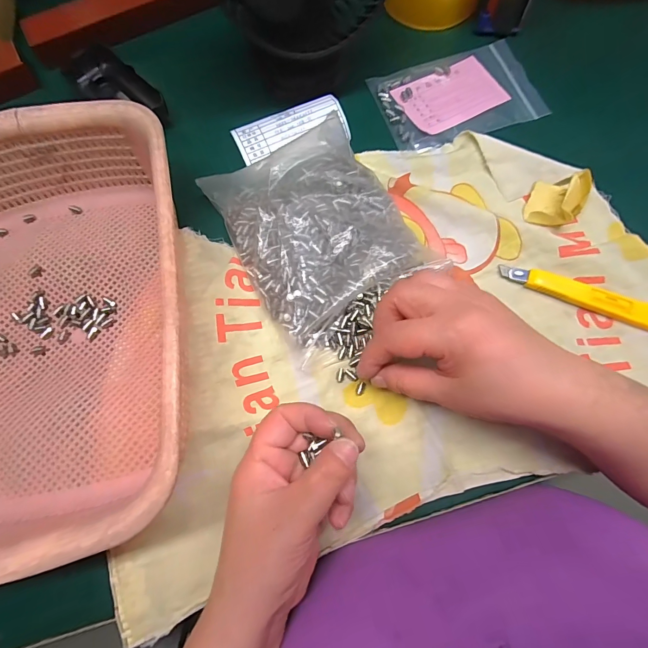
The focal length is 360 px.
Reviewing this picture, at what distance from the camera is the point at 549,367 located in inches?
8.08

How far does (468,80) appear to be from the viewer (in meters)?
0.365

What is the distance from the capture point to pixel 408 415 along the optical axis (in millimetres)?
263

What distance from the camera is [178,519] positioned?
246 mm

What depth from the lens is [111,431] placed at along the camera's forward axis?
0.252m

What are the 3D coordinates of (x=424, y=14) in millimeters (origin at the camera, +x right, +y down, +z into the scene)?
(107, -331, 388)

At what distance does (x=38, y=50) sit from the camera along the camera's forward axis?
0.366m

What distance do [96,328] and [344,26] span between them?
0.318m

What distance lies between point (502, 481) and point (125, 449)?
0.850 feet

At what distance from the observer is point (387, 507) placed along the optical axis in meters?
0.246

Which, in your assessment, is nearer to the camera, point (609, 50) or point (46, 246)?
point (46, 246)

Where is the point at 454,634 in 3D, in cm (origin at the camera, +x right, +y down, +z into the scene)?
(6.2, 14.8, 17.3)

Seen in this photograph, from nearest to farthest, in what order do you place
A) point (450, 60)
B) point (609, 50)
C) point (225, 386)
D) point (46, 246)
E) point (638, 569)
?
point (638, 569)
point (225, 386)
point (46, 246)
point (450, 60)
point (609, 50)

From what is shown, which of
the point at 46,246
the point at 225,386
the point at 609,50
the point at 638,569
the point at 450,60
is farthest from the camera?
the point at 609,50

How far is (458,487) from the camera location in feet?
0.803

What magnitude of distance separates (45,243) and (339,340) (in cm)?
26.1

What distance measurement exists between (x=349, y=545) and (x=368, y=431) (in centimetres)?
7.4

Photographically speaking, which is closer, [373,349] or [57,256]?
[373,349]

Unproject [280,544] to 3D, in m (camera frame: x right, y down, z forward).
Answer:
(-0.022, 0.112, 0.184)

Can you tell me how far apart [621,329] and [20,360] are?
1.534 ft

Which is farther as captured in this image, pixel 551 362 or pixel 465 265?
pixel 465 265

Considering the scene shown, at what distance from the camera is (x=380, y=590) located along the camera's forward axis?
0.205 meters

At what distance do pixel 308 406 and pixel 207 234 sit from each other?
7.09 inches
